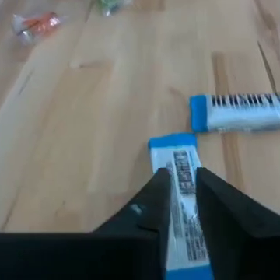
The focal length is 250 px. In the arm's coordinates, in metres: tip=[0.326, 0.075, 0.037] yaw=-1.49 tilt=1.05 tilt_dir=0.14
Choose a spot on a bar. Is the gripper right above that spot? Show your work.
Bar: at (177, 166)
Going straight down, the gripper lands at: (190, 212)
Offset right in the picture ≈ -0.007 m
Offset up in the picture ≈ 0.029 m
Picture right, in the arm's axes = (cos(yaw), sin(yaw)) = (cos(-1.49), sin(-1.49)) = (0.081, -0.997)
Picture up, in the arm's axes = (-sin(yaw), cos(yaw)) = (0.997, 0.081)
Move = offset right * picture right + offset up * picture up = -0.007 * (0.081, -0.997) + 0.029 * (0.997, 0.081) = (0.028, 0.009) m
Target = tip + move = (0.326, 0.075) + (0.028, 0.009) = (0.354, 0.084) m
Length of the move = sqrt(0.028^2 + 0.009^2) = 0.029 m
Lined up (within 0.02 m)? 0.029 >= 0.02, so no
